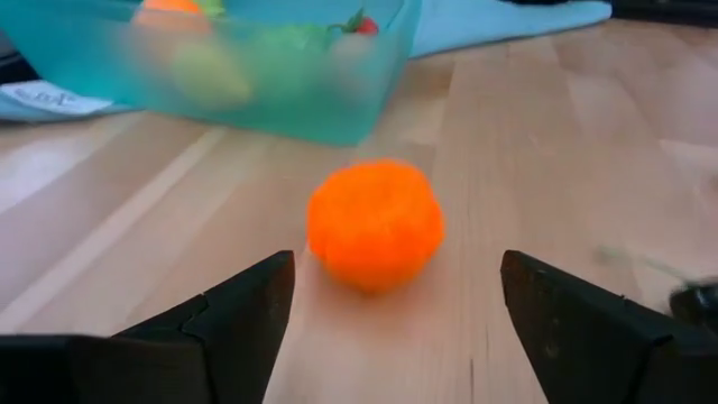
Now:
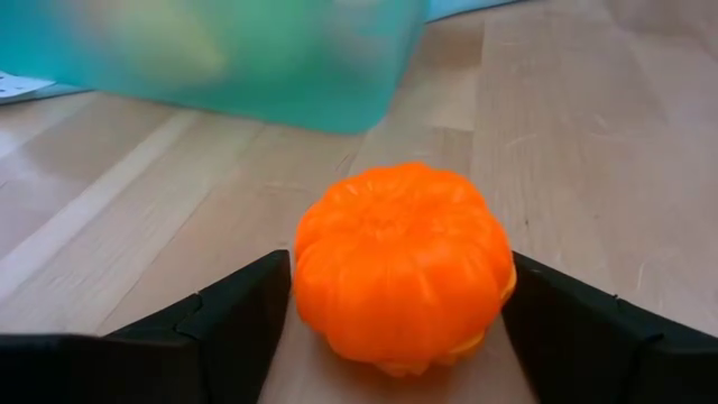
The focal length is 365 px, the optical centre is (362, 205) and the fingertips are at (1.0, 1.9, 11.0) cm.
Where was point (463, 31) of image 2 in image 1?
[438, 67]
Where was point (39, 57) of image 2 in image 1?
[102, 81]
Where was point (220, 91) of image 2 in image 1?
[246, 112]
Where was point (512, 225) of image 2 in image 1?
[458, 212]
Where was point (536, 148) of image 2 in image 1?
[482, 159]
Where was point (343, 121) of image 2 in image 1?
[339, 136]
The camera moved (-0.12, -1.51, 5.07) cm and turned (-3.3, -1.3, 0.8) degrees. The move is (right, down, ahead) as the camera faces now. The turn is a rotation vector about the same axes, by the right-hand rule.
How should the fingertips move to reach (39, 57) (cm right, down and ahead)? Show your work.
In image 1: (102, 81)
Lens distortion: small
With the camera's turn undone = (102, 81) rotated by (3.3, 1.3, -0.8) degrees = (107, 63)
Shift in x = 107 - 39 = 68 px
Pixels from centre = 107 - 362 = -255 px
Depth = (focal length * move right - pixels from centre * move ahead) / shift = (365 * (-0.12) - (-255) * 5.07) / 68 = (-43.8 - (-1292.85)) / 68 = 1249.05 / 68 = 18.4 cm
Right of the camera ≈ -16.5 cm
Down from the camera ≈ -7.6 cm
From the fingertips = (right, down, depth) - fingertips = (-16.5, -7.6, 18.4) - (1.0, 1.9, 11.0) = (-17.5, -9.5, 7.4) cm
Between the fingers? no
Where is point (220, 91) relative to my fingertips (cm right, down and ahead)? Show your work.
In image 1: (246, 112)
Lens distortion: small
With the camera's turn undone = (246, 112) rotated by (3.3, 1.3, -0.8) degrees = (252, 92)
Shift in x = 252 - 220 = 32 px
Pixels from centre = 252 - 362 = -110 px
Depth = (focal length * move right - pixels from centre * move ahead) / shift = (365 * (-0.12) - (-110) * 5.07) / 32 = (-43.8 - (-557.7)) / 32 = 513.9 / 32 = 16.1 cm
Right of the camera = (x - centre x) * depth / focal length = (220 - 362) * 16.1 / 365 = -6.3 cm
Down from the camera = (y - centre y) * depth / focal length = (91 - 205) * 16.1 / 365 = -5.0 cm
From the fingertips = (right, down, depth) - fingertips = (-6.3, -5.0, 16.1) - (1.0, 1.9, 11.0) = (-7.3, -6.9, 5.1) cm
Between the fingers? no
